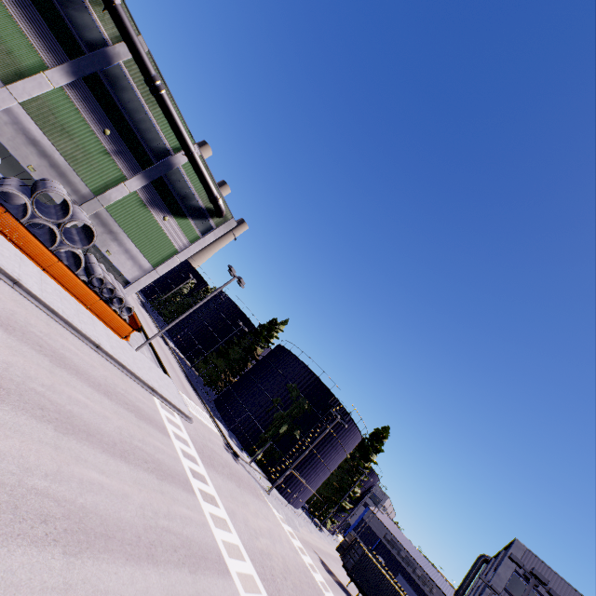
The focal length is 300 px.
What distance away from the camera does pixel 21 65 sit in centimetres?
1981

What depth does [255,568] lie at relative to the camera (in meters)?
14.3

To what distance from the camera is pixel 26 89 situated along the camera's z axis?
2022cm

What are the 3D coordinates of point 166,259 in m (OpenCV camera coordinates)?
(-13.58, -3.98, 30.72)

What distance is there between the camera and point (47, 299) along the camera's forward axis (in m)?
15.0

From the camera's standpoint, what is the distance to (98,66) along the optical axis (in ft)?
71.8

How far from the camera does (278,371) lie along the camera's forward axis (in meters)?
39.8

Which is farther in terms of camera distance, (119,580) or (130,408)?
(130,408)

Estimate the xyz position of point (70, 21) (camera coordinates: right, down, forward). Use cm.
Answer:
(-1554, -1885, 2034)

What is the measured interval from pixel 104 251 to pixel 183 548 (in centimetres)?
2514

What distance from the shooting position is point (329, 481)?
46.5m

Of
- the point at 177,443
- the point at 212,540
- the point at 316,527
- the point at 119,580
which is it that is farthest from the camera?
the point at 316,527

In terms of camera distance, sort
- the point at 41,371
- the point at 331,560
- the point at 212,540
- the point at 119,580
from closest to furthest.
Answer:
the point at 119,580, the point at 41,371, the point at 212,540, the point at 331,560

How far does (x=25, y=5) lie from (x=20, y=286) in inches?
763

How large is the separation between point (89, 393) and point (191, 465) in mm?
7426

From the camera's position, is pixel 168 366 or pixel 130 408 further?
pixel 168 366

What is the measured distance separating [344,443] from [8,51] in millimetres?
46747

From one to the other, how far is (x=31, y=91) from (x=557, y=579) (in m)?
57.3

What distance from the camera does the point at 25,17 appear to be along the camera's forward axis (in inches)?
752

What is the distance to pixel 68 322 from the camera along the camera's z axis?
15406mm

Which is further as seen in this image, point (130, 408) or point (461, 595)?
point (461, 595)

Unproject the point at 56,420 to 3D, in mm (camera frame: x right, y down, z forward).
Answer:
(-7539, 3820, 9297)

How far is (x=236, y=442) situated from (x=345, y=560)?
50.4 ft
